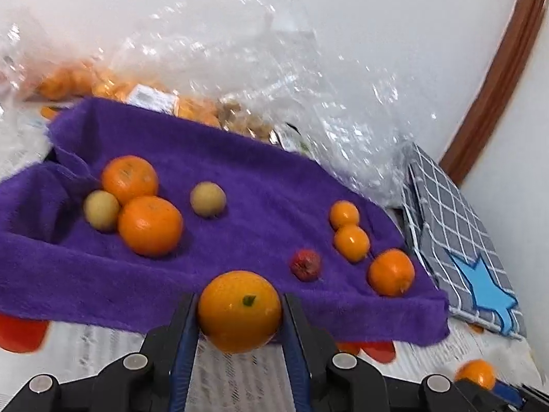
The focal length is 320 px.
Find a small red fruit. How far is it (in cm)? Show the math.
Position in the image: (305, 263)
Edges: (305, 249), (305, 281)
Size in the image = 281 − 249 = 32 px
Actual size ≈ 2.4 cm
Distance from the camera = focal length × actual size ÷ size in the image = 320 × 2.4 ÷ 32 = 24.0 cm
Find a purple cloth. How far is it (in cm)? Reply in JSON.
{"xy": [26, 254], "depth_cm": 12.4}
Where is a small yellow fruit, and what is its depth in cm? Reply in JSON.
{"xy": [101, 208], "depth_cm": 18.6}
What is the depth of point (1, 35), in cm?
21.7
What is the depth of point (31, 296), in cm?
12.9
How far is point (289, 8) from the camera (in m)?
0.404
